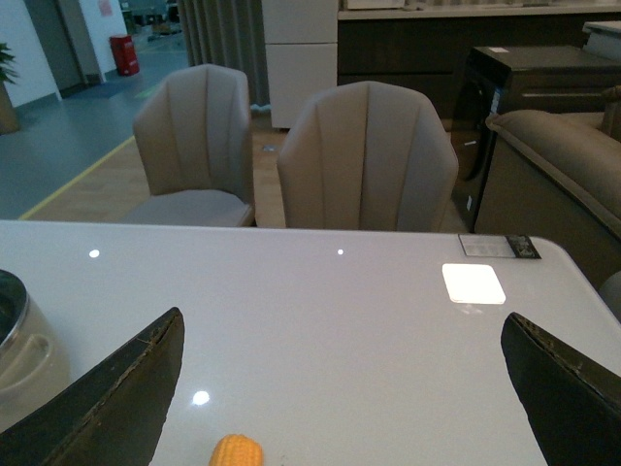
The horizontal offset in the image from the tool tip to the corn near <236, 450> is 78 mm to the left.
The pot near <33, 354> lies ahead of the gripper tips, along the gripper axis, by 201 mm.
The TCP must translate sideways to align with the pot near <33, 354>, by 292 mm to the left.
From where the picture was taken, the corn near <236, 450> is about 361 mm away.
